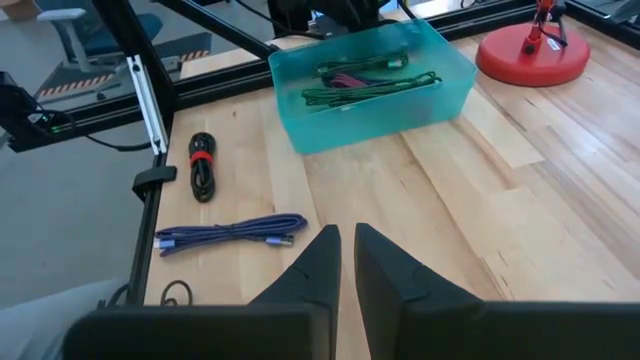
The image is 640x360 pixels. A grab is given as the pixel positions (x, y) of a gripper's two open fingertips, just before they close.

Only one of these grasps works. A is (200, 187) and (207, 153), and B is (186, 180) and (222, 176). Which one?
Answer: B

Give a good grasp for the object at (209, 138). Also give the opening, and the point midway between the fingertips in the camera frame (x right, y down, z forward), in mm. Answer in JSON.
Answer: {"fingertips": [[186, 170], [221, 160]], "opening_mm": 50, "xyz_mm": [-157, -24, 451]}

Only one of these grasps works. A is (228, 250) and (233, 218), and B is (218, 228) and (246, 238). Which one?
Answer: A

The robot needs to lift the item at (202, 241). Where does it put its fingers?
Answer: [[229, 249], [235, 219]]

